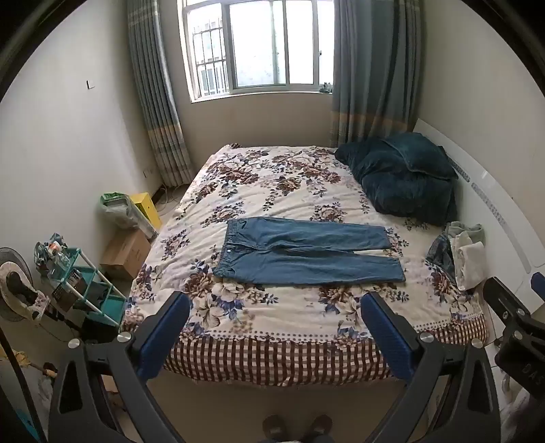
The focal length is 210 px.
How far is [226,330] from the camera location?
2.491 ft

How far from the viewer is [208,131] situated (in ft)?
6.754

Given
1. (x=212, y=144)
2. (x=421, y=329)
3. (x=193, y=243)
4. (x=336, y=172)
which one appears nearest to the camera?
(x=421, y=329)

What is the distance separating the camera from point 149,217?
1.809 metres

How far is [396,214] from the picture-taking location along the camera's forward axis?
1205 mm

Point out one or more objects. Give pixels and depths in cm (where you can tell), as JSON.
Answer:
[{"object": "teal rack", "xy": [89, 290]}, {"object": "flowered bedspread", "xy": [273, 183], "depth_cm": 147.0}, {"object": "cardboard box", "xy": [126, 253], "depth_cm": 139.6}]

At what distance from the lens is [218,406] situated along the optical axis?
0.737 metres

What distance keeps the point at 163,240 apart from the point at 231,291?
617mm

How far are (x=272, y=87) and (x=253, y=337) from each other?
85.67 inches

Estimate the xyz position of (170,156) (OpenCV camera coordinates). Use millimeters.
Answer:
(-1260, -892, 2142)

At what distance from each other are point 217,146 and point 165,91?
2.990 ft

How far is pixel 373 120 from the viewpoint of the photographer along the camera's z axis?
1722 mm

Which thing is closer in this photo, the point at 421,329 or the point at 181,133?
the point at 421,329

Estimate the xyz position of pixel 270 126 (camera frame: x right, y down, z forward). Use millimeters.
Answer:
(-66, -1082, 1964)

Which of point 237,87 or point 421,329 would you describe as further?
point 237,87

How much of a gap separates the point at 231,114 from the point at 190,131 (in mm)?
544

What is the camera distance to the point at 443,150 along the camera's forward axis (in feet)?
3.964

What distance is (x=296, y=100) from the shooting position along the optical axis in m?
1.747
